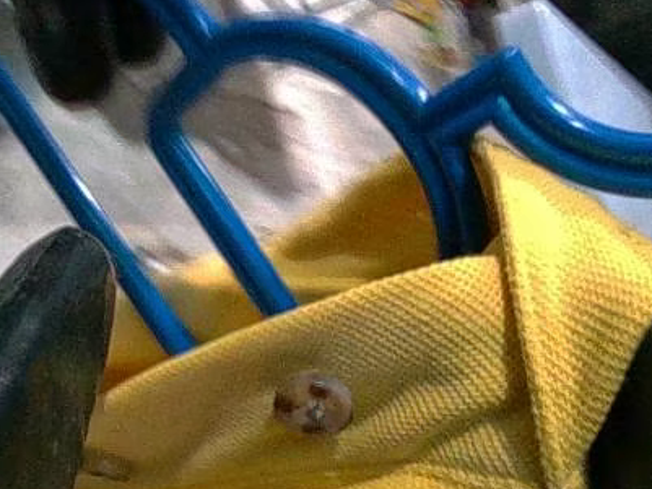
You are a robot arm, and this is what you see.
How far away does pixel <174, 333> sit from the point where this was shot? (Unit: cm)
12.0
What's the depth to pixel <636, 392>? (Unit: cm)
7.5
Determine the distance from pixel <542, 304> to pixel <382, 90>. (Unit: cm)
3.3
In the actual world, pixel <636, 392> is how far from pixel <174, 333>? (Unit: cm)
7.6
